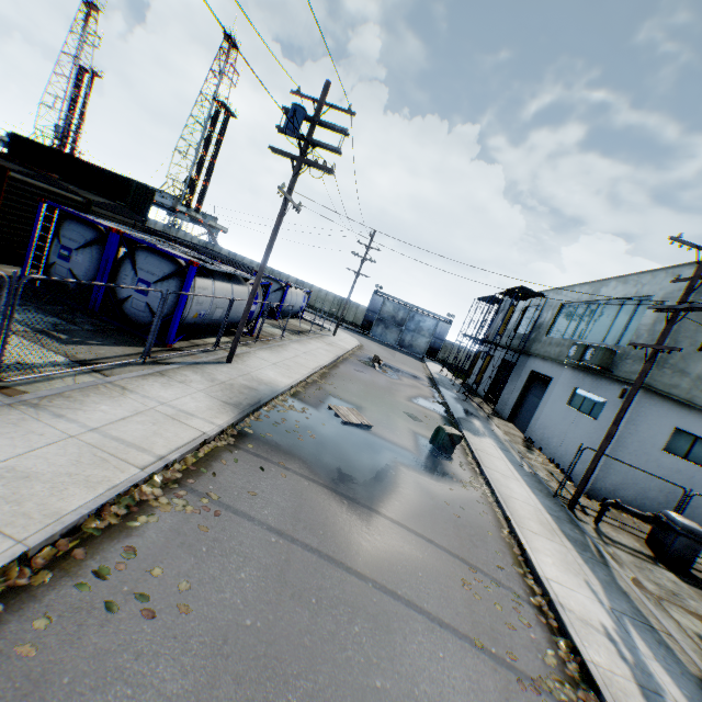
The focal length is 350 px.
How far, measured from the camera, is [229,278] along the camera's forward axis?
1469cm

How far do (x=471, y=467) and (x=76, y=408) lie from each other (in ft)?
38.9

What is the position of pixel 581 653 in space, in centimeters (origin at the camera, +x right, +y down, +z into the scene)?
(374, 490, 569)

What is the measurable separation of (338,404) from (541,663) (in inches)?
375

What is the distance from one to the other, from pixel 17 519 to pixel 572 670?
8.10 metres

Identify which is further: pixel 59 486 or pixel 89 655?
pixel 59 486

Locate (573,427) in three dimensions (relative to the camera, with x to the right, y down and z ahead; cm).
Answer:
(1061, 364, 1677)

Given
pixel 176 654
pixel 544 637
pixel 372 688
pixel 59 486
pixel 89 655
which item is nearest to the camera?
pixel 89 655

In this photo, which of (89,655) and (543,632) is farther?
(543,632)

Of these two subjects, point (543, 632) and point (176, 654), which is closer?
point (176, 654)

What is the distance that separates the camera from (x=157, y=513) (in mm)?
5277

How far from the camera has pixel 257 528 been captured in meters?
5.80

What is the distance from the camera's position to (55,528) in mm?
4219

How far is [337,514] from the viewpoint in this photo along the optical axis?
22.9 feet

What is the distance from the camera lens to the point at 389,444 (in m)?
11.8

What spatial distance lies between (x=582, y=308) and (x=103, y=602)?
78.7 ft

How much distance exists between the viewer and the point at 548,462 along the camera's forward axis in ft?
57.0

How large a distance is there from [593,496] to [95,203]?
2516 cm

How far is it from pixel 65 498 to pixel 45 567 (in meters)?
0.93

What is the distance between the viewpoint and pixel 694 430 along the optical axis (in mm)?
13367

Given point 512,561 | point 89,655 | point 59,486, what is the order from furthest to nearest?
point 512,561, point 59,486, point 89,655

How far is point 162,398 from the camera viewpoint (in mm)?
8312

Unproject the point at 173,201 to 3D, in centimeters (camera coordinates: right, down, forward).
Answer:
(-2822, -2385, 5591)
